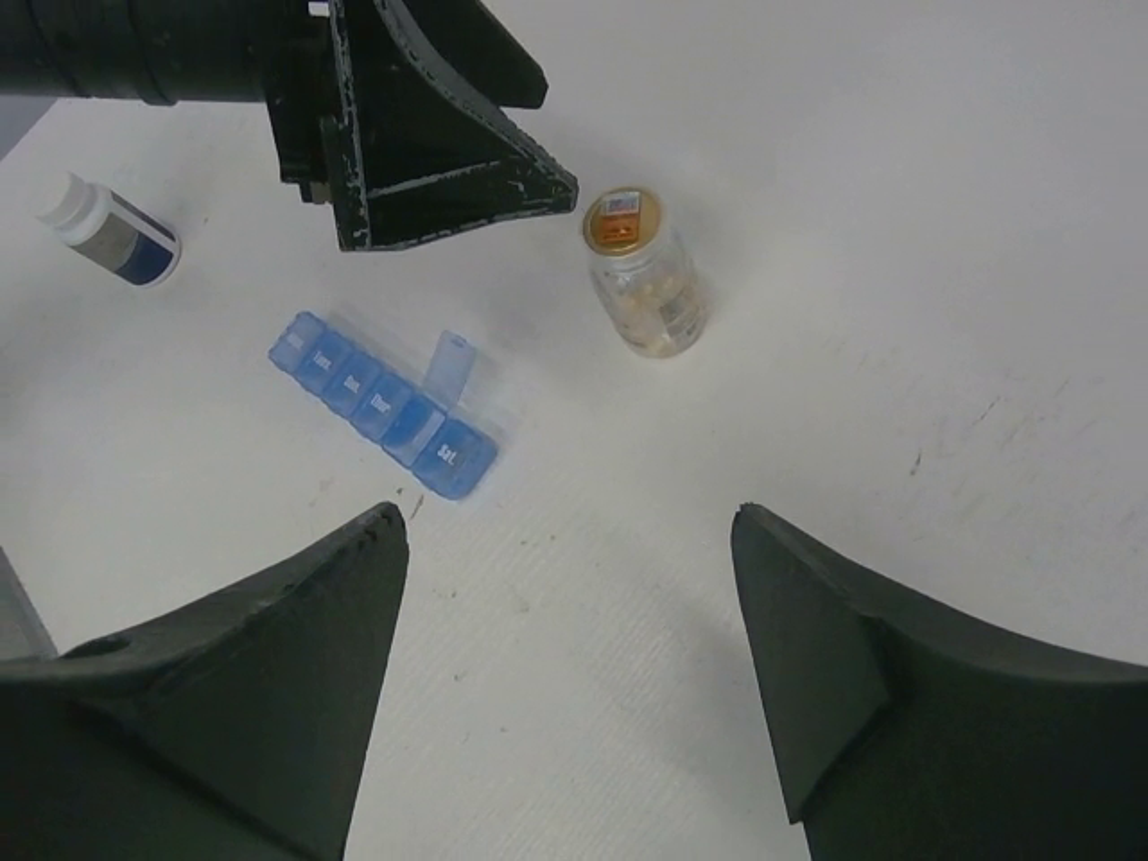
- the bottle at pixel (643, 273) span across: 46 millimeters
- camera range to the bottle at pixel (643, 273): 314 millimeters
